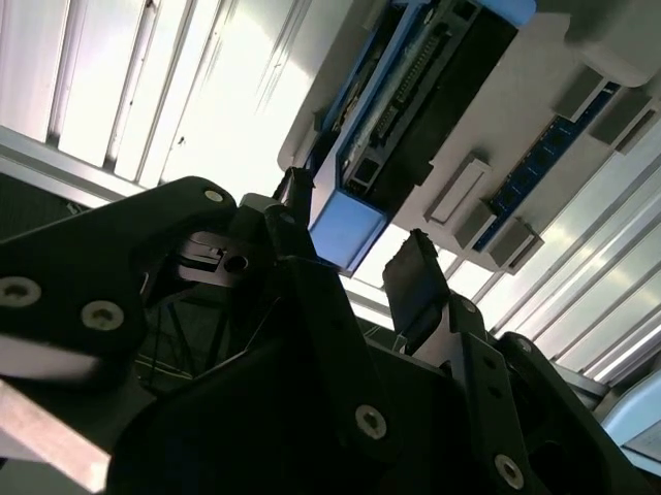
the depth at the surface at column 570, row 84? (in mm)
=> Roughly 263 mm
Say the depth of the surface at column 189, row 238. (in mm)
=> Roughly 95 mm
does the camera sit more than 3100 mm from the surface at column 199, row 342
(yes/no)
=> No
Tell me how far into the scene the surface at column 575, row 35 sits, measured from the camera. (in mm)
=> Roughly 133 mm
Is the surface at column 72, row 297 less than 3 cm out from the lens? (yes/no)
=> No
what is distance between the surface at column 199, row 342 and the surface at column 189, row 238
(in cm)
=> Roughly 139.7 cm
